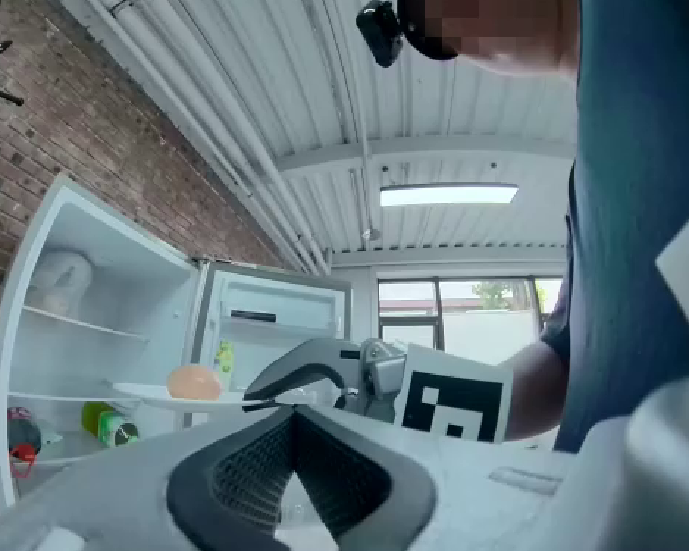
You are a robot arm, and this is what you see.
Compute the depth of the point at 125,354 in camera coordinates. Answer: Approx. 51.5 centimetres
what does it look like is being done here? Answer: a plate with an egg on it is being moved at an open fridge.
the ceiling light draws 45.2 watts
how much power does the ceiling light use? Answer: 45.2 watts
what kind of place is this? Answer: indoor room with a brick wall and metal ceiling
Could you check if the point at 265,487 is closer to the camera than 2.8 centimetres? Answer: No
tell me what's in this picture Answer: a gripper's view of an open fridge with an egg on a white plate in front of it, and a person in a dark blue-green shirt standing on the right.
